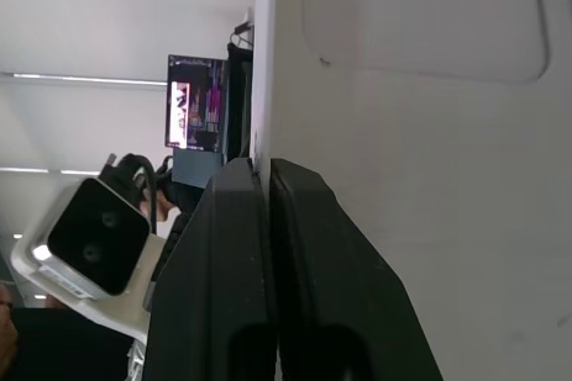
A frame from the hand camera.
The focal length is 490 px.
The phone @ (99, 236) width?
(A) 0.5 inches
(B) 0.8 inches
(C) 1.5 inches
(C) 1.5 inches
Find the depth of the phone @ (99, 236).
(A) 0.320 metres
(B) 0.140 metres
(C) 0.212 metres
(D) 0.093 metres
(C) 0.212 metres
